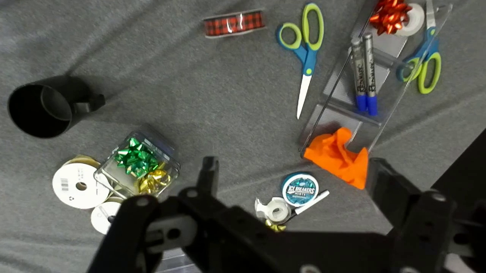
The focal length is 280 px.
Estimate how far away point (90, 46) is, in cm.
46.4
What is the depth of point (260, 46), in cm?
49.5
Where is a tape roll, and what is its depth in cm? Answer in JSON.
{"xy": [81, 192], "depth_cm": 53.8}
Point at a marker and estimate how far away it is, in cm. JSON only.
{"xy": [372, 102], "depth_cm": 52.2}
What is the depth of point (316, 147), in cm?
51.1
